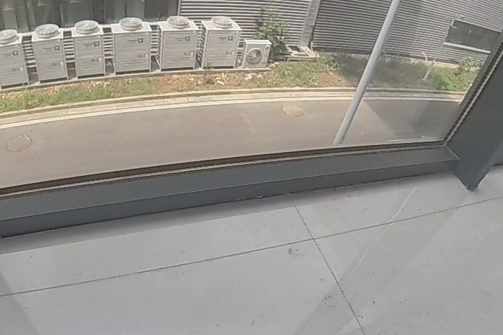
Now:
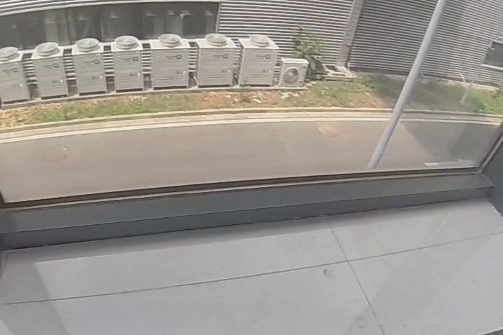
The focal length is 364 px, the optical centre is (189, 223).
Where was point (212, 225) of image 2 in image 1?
[175, 210]
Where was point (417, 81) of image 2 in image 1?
[379, 60]
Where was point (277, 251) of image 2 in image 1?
[242, 235]
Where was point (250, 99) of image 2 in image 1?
[213, 81]
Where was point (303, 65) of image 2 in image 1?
[266, 46]
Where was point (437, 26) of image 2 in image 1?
[400, 6]
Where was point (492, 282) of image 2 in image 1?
[459, 255]
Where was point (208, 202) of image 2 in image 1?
[170, 187]
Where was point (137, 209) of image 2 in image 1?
[98, 197]
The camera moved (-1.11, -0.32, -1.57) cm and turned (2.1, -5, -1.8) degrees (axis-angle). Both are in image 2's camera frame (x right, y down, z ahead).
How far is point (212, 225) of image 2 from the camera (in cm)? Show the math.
Match in image 1: (175, 210)
Lens distortion: small
With the camera's turn undone = (175, 210) rotated by (-2.1, 5, 1.8) degrees = (207, 223)
Shift in x = 207 - 212 = -5 px, too small to triangulate
Estimated depth: about 83.6 cm
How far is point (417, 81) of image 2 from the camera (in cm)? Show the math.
Match in image 1: (379, 60)
Lens distortion: too large to triangulate
Estimated depth: about 73.1 cm
